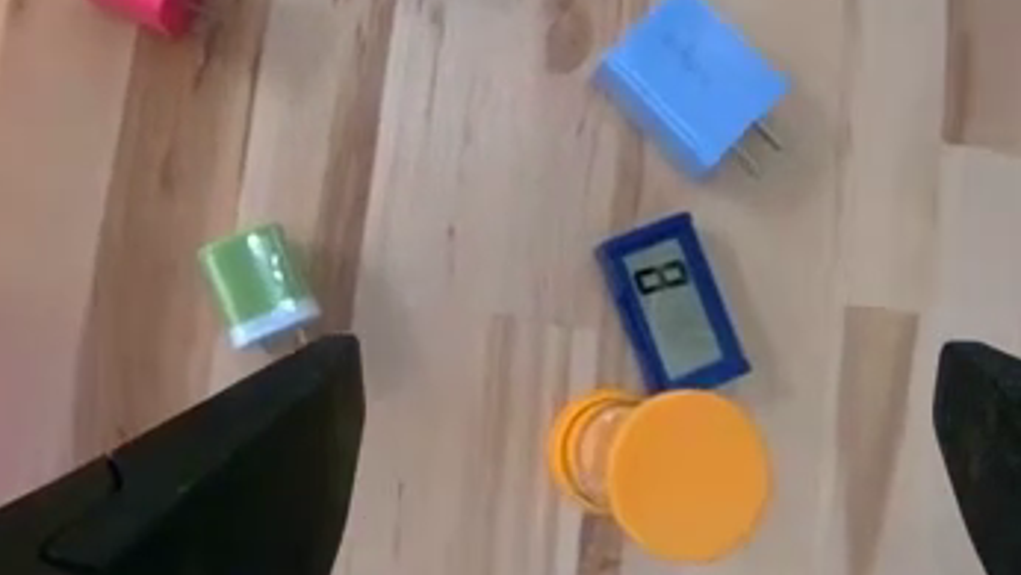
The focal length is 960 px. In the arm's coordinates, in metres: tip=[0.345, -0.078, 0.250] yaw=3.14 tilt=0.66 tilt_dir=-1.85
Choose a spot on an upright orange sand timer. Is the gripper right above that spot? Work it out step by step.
Upright orange sand timer: pixel (677, 467)
Going straight down, the gripper lands at: (454, 471)
Offset right in the image ≈ 0.048 m
Offset up in the image ≈ -0.002 m
Image right, in the arm's axes = (cos(yaw), sin(yaw)) = (cos(3.14), sin(3.14)) = (-1.000, 0.002)
Image up, in the arm's axes = (-sin(yaw), cos(yaw)) = (-0.002, -1.000)
Move = offset right * image right + offset up * image up = 0.048 * (-1.000, 0.002) + (-0.002) * (-0.002, -1.000) = (-0.048, 0.002) m
Target = tip + move = (0.345, -0.078) + (-0.048, 0.002) = (0.297, -0.076) m
Distance to move = sqrt((-0.048)^2 + 0.002^2) = 0.048 m
Lined up (within 0.02 m)? 0.048 >= 0.02, so no
